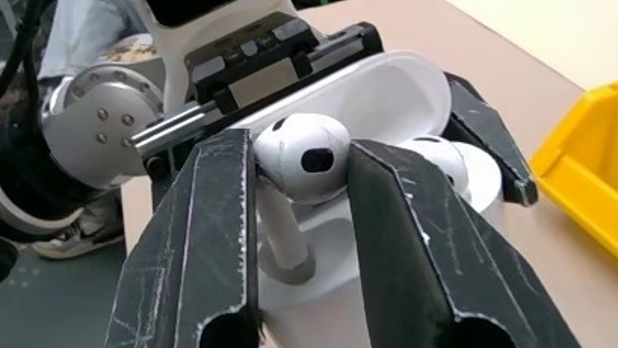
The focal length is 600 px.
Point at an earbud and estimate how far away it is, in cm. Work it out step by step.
Location: (302, 152)
Endpoints: (302, 114), (302, 203)
Size in pixels = 203 - 114 = 89 px
Physical size ≈ 1.5 cm
Depth = focal length * physical size / size in pixels = 600 * 1.5 / 89 = 10.1 cm
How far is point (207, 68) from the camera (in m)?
0.162
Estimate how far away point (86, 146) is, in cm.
27.4
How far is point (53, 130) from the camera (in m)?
0.272
